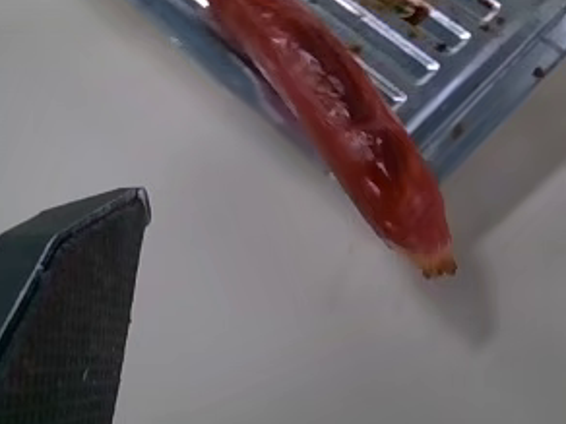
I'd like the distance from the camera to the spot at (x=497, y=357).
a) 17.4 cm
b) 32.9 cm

a

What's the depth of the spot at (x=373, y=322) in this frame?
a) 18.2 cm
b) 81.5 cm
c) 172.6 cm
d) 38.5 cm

a

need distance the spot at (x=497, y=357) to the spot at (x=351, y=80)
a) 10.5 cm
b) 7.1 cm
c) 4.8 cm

b

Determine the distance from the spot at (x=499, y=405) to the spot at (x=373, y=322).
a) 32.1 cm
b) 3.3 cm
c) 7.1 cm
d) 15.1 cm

b

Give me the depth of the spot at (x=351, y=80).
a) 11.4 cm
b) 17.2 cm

b

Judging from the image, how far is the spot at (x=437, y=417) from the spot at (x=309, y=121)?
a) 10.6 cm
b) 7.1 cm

b

